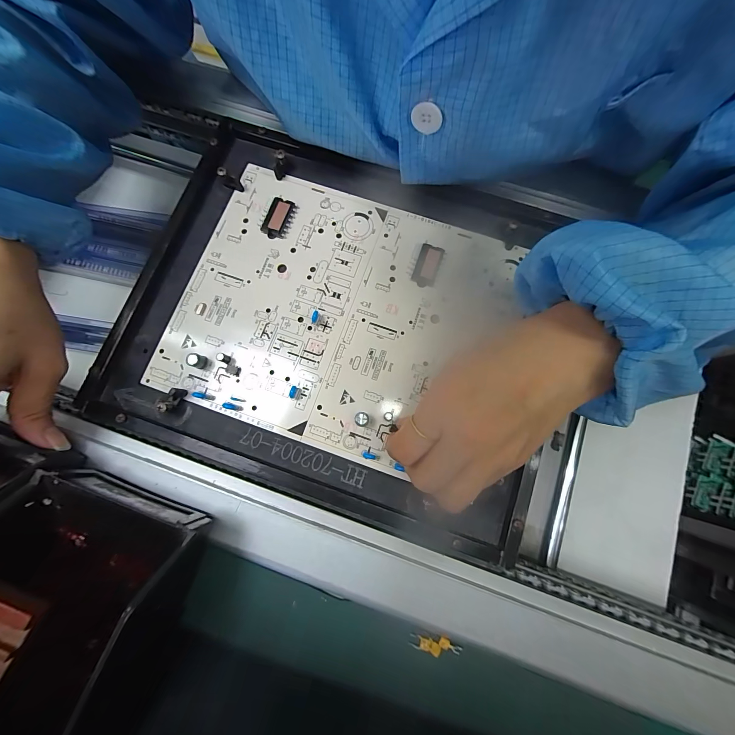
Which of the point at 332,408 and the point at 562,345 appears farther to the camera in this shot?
the point at 332,408

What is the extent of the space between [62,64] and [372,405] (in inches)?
12.57

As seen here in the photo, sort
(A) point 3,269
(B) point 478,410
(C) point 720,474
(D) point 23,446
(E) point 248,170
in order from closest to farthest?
(B) point 478,410 < (A) point 3,269 < (D) point 23,446 < (E) point 248,170 < (C) point 720,474

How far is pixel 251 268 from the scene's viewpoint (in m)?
0.257

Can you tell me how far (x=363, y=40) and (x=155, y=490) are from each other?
1.025 ft

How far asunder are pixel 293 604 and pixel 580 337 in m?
0.243

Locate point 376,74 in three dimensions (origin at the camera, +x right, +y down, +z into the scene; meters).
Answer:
(0.006, -0.182, 0.195)

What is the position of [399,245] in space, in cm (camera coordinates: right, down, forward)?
(2.7, -10.1, 26.1)

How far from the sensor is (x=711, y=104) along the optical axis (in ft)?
0.543

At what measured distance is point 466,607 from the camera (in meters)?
0.210

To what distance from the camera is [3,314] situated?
0.593 ft

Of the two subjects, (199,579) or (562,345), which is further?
(199,579)

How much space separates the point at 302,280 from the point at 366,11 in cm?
15.8

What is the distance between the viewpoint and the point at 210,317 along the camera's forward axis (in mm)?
249

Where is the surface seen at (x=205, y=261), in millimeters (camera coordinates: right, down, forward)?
(-133, -87, 258)

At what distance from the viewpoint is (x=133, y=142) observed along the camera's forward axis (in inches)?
13.97

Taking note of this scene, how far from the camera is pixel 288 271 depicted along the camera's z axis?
25.7 centimetres

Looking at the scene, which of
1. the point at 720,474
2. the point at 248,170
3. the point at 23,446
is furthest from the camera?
the point at 720,474

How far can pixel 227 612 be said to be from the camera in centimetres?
20.9

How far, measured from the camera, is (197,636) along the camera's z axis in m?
0.207

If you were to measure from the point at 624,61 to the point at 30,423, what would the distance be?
384 mm

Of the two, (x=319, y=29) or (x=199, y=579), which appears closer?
(x=319, y=29)

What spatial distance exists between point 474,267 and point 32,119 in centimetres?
30.7
